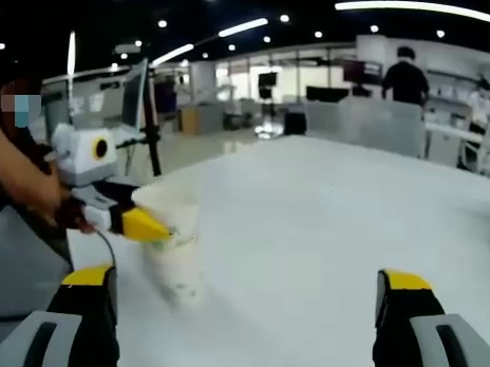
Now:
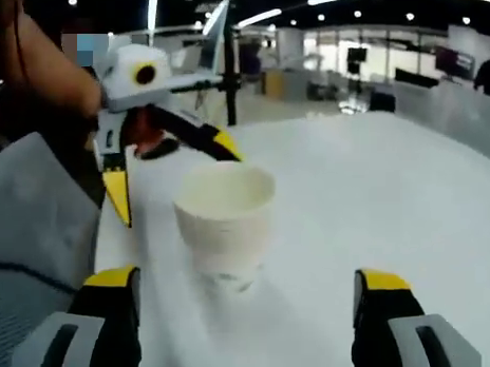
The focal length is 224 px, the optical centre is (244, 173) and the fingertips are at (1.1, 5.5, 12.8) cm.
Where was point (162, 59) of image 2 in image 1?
[108, 133]
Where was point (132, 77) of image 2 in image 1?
[91, 152]
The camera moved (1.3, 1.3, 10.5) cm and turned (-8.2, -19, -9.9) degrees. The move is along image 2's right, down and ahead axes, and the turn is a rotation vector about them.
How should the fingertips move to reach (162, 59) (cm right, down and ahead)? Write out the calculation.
In image 1: (108, 133)
Lens distortion: too large to triangulate
Depth ≈ 19.4 cm
Right of the camera ≈ -8.3 cm
Down from the camera ≈ -11.5 cm
Offset = (right, down, depth) − fingertips = (-8.3, -11.5, 19.4) − (1.1, 5.5, 12.8) = (-9.4, -17.0, 6.6) cm
Would the fingertips close on that exact spot? no
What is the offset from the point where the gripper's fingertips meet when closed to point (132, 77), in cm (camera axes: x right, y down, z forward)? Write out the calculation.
In image 1: (91, 152)
Lens distortion: too large to triangulate
Depth ≈ 18.6 cm
Right of the camera ≈ -11.0 cm
Down from the camera ≈ -9.4 cm
Offset = (right, down, depth) − fingertips = (-11.0, -9.4, 18.6) − (1.1, 5.5, 12.8) = (-12.1, -14.9, 5.8) cm
Would the fingertips close on that exact spot? no
